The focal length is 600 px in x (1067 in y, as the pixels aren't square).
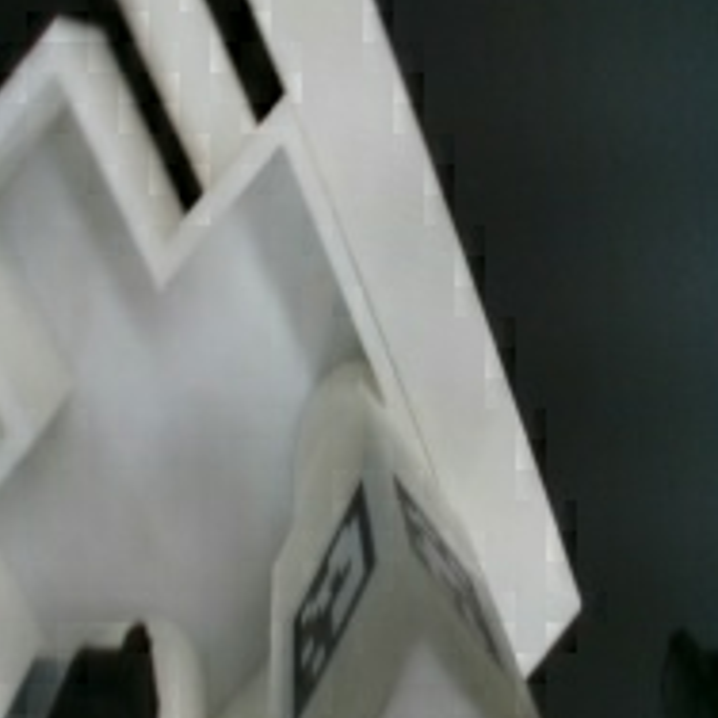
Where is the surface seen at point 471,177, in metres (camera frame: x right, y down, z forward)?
(0.030, -0.028, 0.163)

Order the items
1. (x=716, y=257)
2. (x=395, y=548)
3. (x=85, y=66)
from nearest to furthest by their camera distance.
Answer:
1. (x=395, y=548)
2. (x=85, y=66)
3. (x=716, y=257)

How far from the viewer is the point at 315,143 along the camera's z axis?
129 millimetres

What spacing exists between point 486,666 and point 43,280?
0.401 ft

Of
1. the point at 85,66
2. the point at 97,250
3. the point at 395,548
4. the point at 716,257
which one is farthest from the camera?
the point at 716,257

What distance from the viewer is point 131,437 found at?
160mm

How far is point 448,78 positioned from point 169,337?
8.2 cm

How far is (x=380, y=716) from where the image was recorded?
3.00 inches

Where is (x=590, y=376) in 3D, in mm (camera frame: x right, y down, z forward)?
(67, 3, 174)

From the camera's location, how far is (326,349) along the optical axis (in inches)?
6.44

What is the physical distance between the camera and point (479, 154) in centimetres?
16.2

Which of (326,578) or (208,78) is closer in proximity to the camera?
(326,578)

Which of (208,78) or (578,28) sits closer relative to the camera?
(208,78)

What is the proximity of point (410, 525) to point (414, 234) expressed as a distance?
45 millimetres

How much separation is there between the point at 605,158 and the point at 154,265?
0.119 m

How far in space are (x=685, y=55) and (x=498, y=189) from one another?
0.182 feet

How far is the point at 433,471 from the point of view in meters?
0.140

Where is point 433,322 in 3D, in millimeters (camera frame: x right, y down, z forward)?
(17, -5, 136)

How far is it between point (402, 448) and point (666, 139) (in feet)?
0.314

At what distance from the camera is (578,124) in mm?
164

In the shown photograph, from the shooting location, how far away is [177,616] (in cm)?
16.8

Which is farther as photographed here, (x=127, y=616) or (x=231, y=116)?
(x=127, y=616)

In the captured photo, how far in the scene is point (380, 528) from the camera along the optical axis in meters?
0.099
